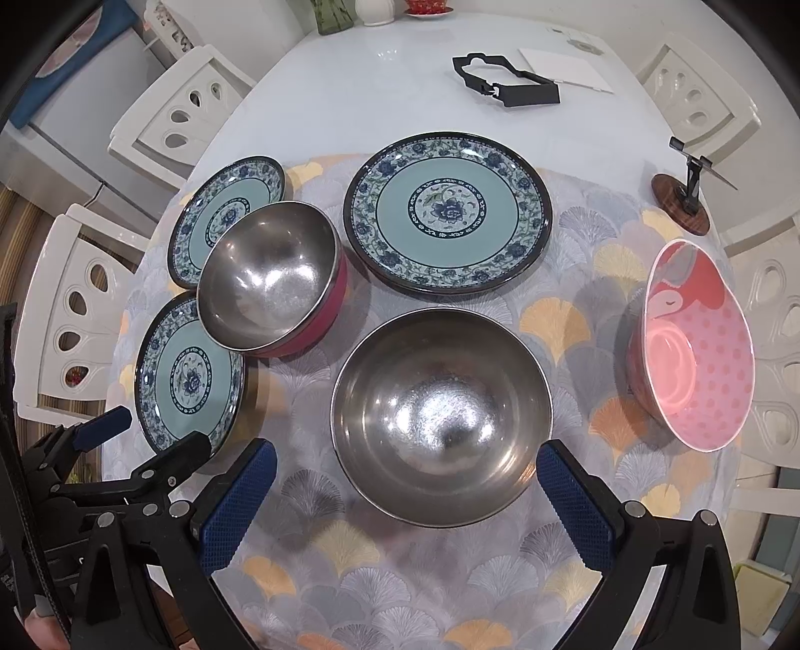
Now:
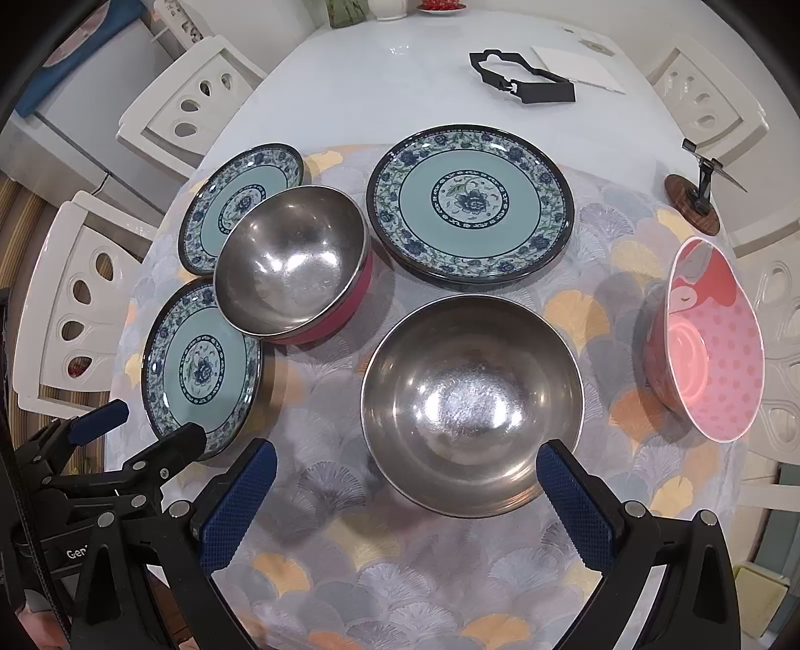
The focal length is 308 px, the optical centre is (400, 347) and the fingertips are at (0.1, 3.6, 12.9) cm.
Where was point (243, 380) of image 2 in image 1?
[228, 391]
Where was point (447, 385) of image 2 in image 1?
[419, 396]
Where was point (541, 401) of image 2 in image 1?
[510, 413]
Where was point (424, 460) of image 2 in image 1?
[394, 472]
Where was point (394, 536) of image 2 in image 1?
[374, 543]
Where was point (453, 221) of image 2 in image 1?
[429, 231]
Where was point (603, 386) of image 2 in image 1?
[583, 394]
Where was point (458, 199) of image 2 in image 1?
[435, 208]
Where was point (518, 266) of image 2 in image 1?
[493, 275]
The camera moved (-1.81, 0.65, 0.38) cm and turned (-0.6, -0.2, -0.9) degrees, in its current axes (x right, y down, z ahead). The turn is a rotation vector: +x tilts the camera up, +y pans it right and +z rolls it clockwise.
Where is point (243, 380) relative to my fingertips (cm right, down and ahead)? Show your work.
In image 1: (228, 391)
Lens distortion: too large to triangulate
Depth: about 24.4 cm
Right of the camera: about -13.7 cm
Down from the camera: about 2.9 cm
Offset = (right, down, depth) - fingertips = (-13.7, 2.9, 24.4) - (0.1, 3.6, 12.9) = (-13.8, -0.7, 11.5) cm
Between the fingers? no
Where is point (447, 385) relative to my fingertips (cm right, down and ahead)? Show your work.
In image 1: (419, 396)
Lens distortion: small
With the camera's turn undone = (419, 396) rotated by (0.6, 0.2, 0.9) degrees = (419, 393)
Shift in x = 419 - 447 = -28 px
Pixels from centre = 419 - 400 = 19 px
Depth = (focal length * move right - pixels from centre * move ahead) / shift = (308 * (-1.81) - 19 * 0.38) / (-28) = (-557.48 - 7.22) / (-28) = -564.7 / (-28) = 20.2 cm
Right of the camera = (x - centre x) * depth / focal length = (447 - 400) * 20.2 / 308 = 3.1 cm
Down from the camera = (y - centre y) * depth / focal length = (385 - 347) * 20.2 / 308 = 2.5 cm
Offset = (right, down, depth) - fingertips = (3.1, 2.5, 20.2) - (0.1, 3.6, 12.9) = (3.0, -1.1, 7.3) cm
Between the fingers? no
